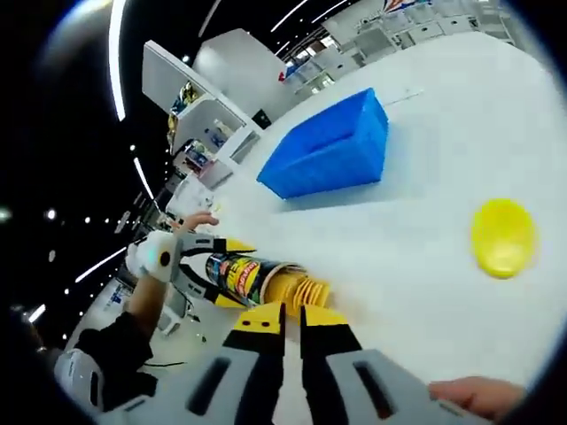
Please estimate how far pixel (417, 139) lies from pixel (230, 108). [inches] 47.9
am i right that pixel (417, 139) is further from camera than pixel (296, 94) no
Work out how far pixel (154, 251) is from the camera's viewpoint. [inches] 8.6
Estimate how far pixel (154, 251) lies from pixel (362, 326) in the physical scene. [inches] 11.2
